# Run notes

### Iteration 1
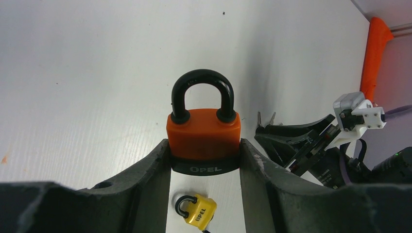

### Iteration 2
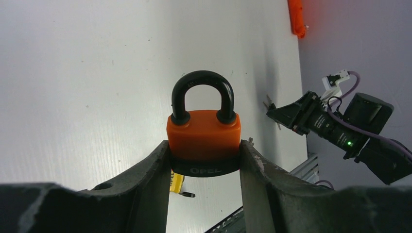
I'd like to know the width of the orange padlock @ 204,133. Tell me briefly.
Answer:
4.3 centimetres wide.
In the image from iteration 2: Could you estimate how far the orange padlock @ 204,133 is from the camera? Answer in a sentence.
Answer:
It's roughly 12.0 centimetres from the lens.
